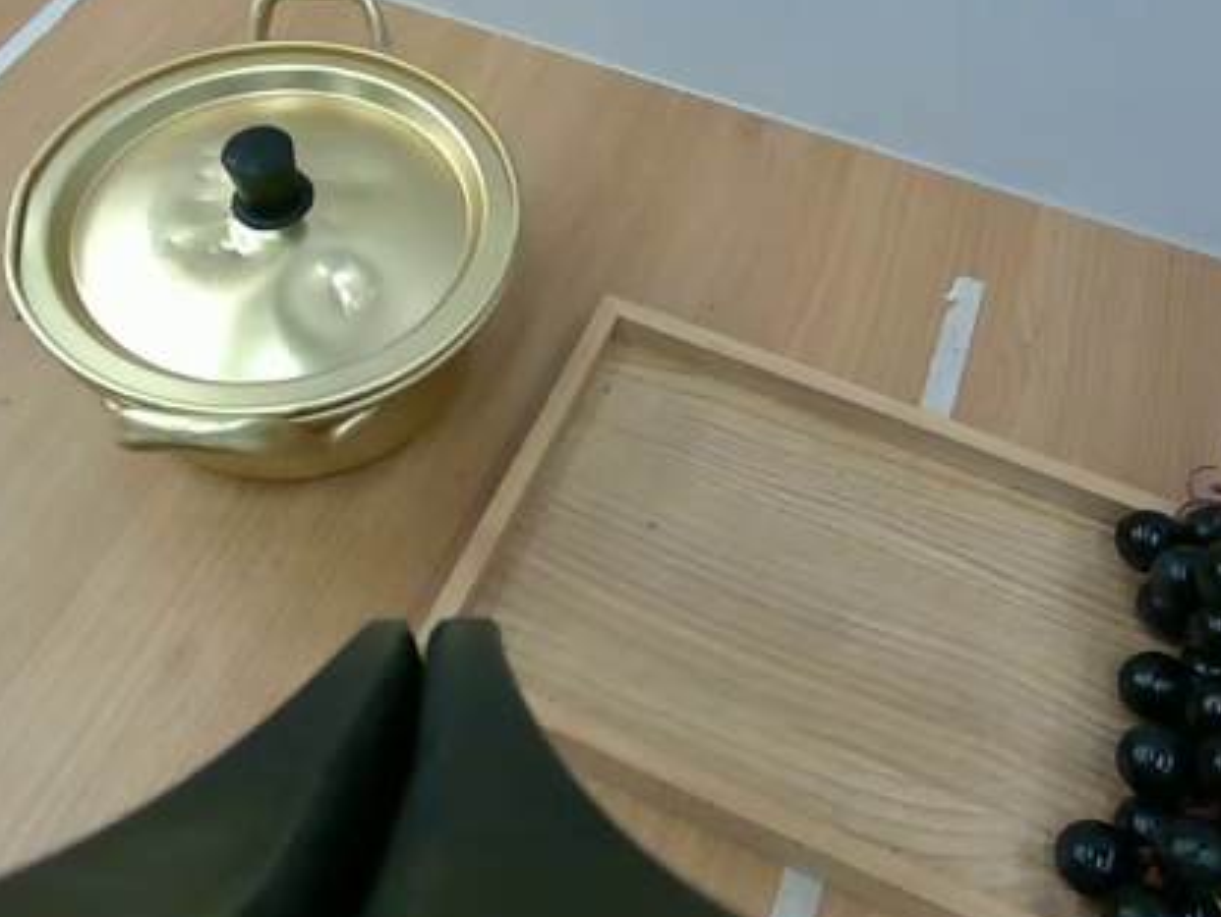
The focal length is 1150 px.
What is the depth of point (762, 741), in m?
0.353
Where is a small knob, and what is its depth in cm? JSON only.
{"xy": [269, 178], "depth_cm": 36.4}
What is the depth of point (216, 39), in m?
0.549
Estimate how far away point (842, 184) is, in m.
0.506
